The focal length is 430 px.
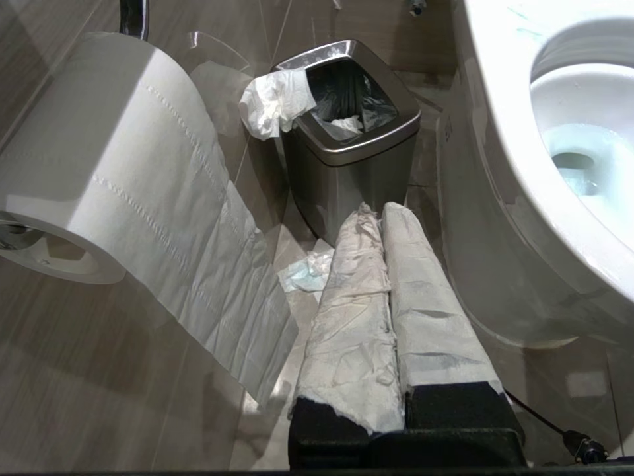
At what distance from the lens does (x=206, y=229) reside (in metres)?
0.258

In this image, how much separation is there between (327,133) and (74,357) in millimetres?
448

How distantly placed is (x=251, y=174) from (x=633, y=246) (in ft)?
1.810

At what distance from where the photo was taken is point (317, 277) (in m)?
0.848

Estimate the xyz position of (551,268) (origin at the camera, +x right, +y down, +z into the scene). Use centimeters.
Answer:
(22.4, 2.9, 39.7)

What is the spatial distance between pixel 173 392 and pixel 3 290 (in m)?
0.266

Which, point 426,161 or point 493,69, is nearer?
point 493,69

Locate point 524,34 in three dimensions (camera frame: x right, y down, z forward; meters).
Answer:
(0.255, -0.250, 0.513)

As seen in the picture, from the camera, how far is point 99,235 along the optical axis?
177 mm

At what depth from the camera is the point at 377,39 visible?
1.060 meters

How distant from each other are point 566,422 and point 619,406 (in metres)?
0.096

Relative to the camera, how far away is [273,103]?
651 mm

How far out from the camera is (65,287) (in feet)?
1.003

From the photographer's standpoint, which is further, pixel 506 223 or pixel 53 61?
pixel 506 223

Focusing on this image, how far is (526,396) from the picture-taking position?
689mm

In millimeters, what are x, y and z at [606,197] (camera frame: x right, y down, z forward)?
(424, -60, 604)

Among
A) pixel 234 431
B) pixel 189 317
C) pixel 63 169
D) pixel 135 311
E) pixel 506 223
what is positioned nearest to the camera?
pixel 63 169

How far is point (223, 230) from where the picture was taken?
282mm

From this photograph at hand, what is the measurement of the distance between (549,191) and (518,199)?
1.12 inches

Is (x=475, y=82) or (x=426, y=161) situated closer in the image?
(x=475, y=82)

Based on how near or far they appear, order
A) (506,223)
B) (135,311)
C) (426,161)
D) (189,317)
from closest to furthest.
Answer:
(189,317), (135,311), (506,223), (426,161)

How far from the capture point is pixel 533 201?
395 millimetres

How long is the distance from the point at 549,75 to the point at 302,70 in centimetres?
35.4
